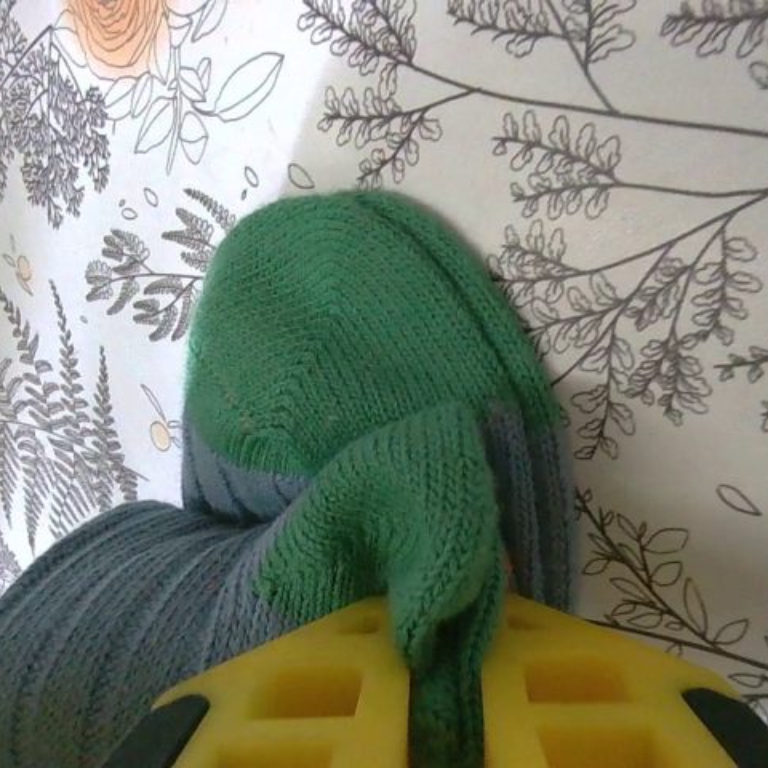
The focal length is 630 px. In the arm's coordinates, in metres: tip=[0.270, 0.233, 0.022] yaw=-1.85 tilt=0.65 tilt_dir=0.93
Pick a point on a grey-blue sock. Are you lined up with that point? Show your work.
Grey-blue sock: at (82, 642)
Spot straight below the gripper: (493, 579)
Offset right in the picture ~ -0.053 m
Offset up in the picture ~ -0.008 m
Picture right, in the arm's axes = (cos(yaw), sin(yaw)) = (cos(-1.85), sin(-1.85)) = (-0.276, -0.961)
Picture up, in the arm's axes = (-sin(yaw), cos(yaw)) = (0.961, -0.276)
Move = offset right * picture right + offset up * picture up = -0.053 * (-0.276, -0.961) + (-0.008) * (0.961, -0.276) = (0.007, 0.053) m
Target = tip + move = (0.270, 0.233) + (0.007, 0.053) = (0.277, 0.286) m
Distance to move = sqrt(0.007**2 + 0.053**2) = 0.053 m
Lined up (within 0.02 m)? 0.053 >= 0.02, so no
